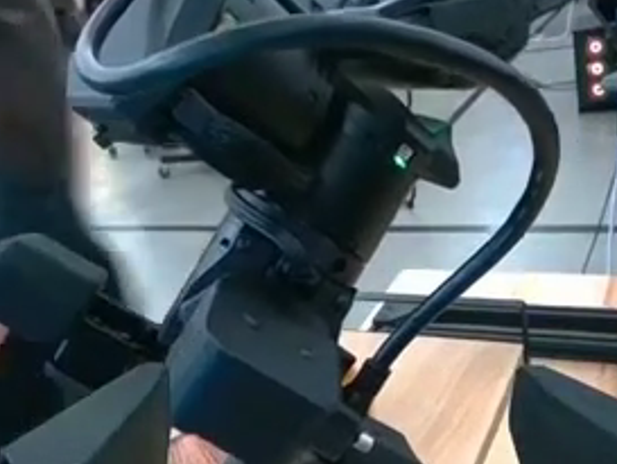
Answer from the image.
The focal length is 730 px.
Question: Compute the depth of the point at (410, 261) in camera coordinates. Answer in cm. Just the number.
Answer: 299.3

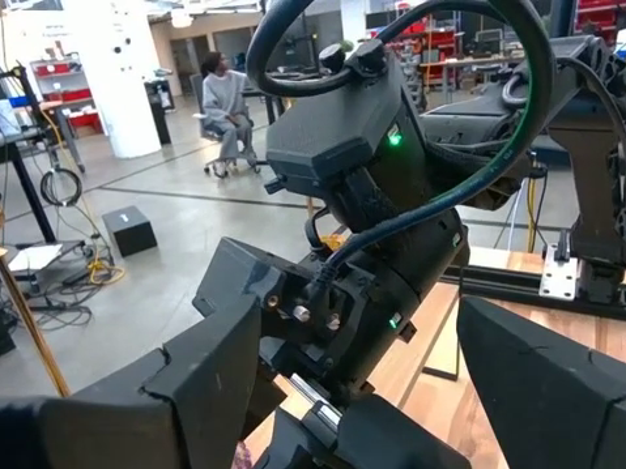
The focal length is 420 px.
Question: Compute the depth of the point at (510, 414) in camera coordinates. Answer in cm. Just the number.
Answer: 8.2

